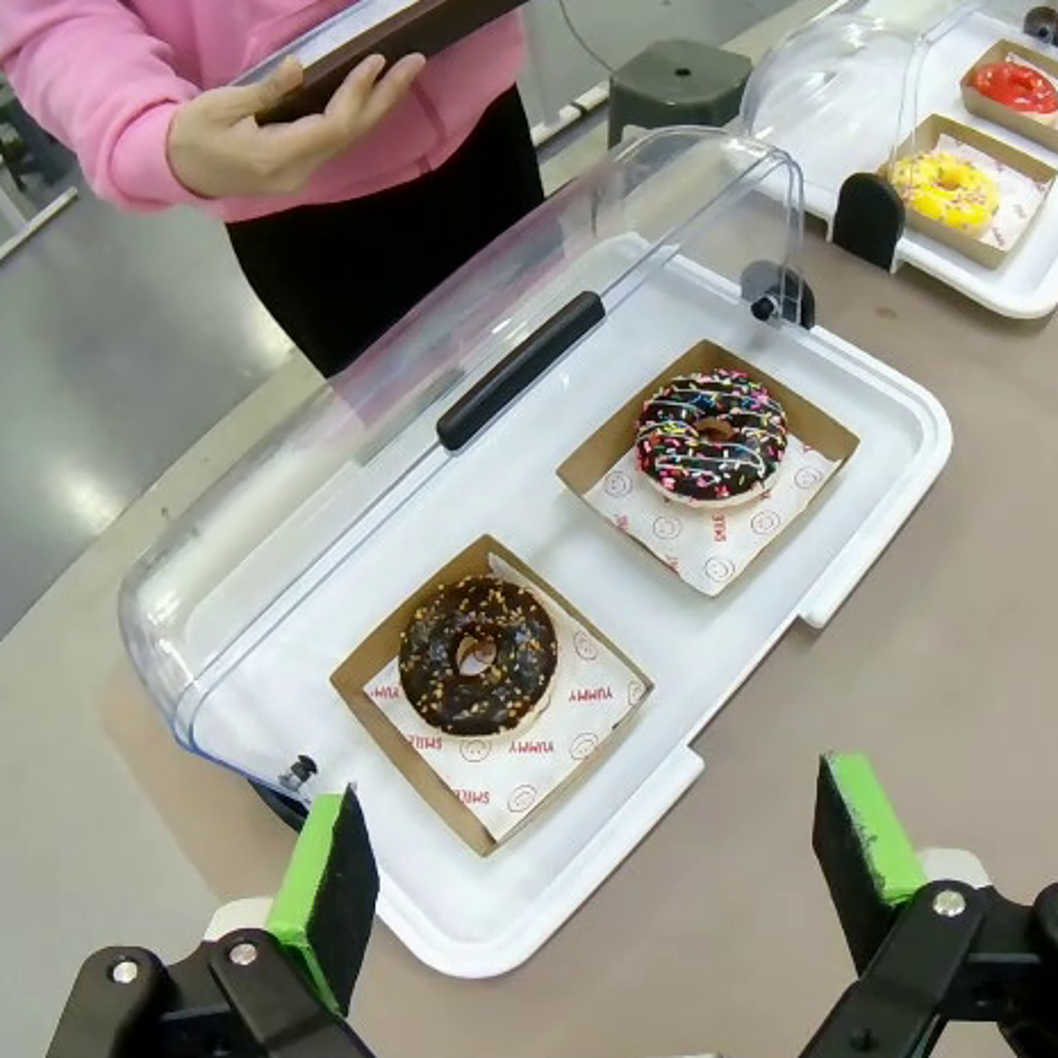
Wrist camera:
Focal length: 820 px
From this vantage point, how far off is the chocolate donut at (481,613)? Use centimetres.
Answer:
47 centimetres.
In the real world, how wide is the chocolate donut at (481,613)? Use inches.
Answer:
4 inches.
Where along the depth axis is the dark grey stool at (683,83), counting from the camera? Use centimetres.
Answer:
154 centimetres.
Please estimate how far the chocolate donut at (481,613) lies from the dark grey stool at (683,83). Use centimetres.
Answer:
150 centimetres.
